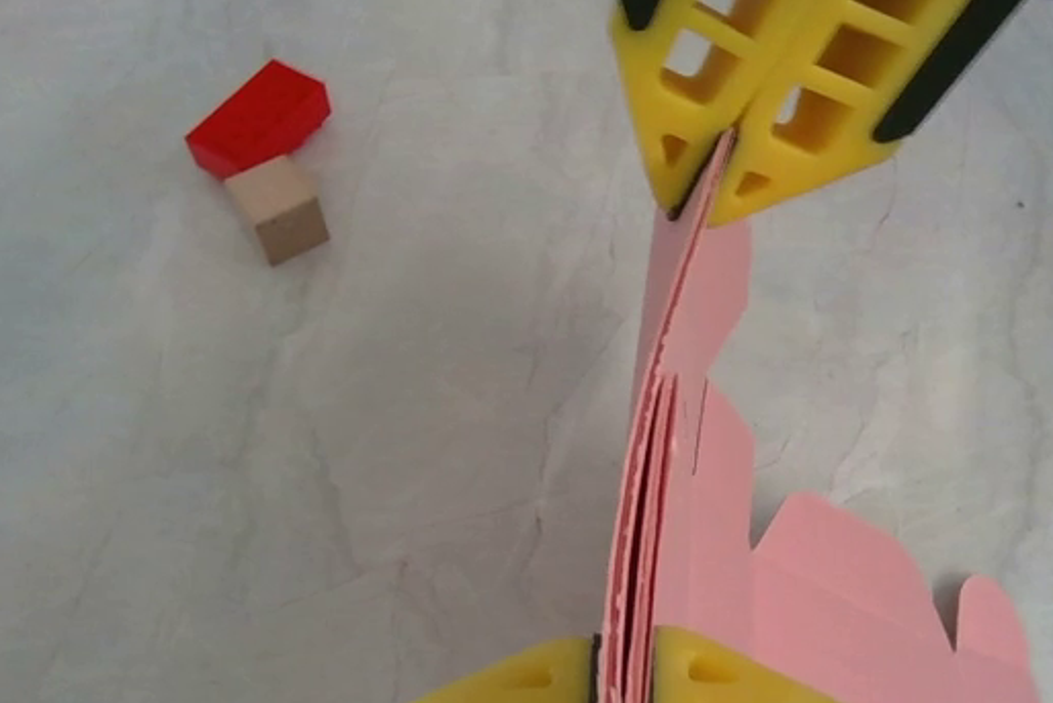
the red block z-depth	37.7 centimeters
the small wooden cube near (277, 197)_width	3.0 centimeters
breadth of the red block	3.6 centimeters
